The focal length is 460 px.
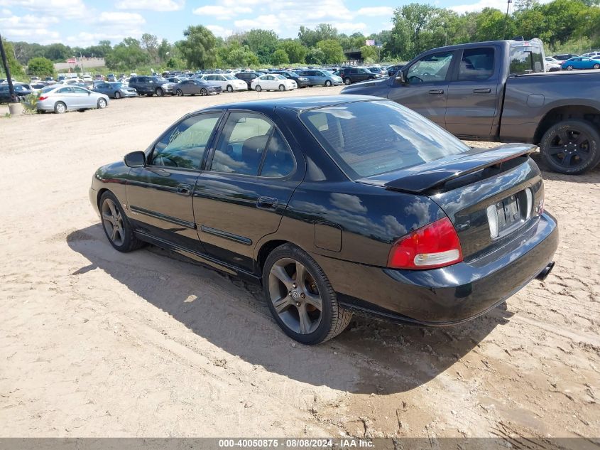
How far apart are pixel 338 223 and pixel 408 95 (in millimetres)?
6706

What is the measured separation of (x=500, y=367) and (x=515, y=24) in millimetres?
87606

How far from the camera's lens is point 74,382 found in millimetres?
3082

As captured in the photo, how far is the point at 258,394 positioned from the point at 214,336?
0.81 metres

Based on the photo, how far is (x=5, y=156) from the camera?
11.9 m

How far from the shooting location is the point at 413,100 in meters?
8.73

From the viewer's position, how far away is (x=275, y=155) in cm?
338

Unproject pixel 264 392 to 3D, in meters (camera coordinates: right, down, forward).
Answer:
(-0.22, 1.06, 2.89)

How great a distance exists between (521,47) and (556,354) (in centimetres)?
673

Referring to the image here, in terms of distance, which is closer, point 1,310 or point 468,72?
point 1,310

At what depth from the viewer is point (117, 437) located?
8.48 ft

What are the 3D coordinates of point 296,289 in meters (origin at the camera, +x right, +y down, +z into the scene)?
(-0.03, 0.46, 3.24)

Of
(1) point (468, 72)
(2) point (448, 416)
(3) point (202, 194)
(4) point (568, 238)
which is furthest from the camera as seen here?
(1) point (468, 72)

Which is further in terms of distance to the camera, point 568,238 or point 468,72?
point 468,72

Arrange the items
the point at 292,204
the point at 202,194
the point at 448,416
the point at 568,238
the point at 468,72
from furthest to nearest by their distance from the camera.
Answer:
the point at 468,72 → the point at 568,238 → the point at 202,194 → the point at 292,204 → the point at 448,416

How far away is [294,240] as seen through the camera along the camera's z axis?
309 centimetres

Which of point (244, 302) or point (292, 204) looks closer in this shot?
point (292, 204)

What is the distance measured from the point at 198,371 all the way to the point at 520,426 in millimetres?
2007

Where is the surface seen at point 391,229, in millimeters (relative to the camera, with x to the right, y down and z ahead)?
(523, 24, 2609)

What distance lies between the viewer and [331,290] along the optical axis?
2.98 meters

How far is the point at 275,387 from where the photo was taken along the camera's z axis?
2930 millimetres

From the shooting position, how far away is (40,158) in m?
11.5

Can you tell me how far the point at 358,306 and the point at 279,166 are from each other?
1.16m
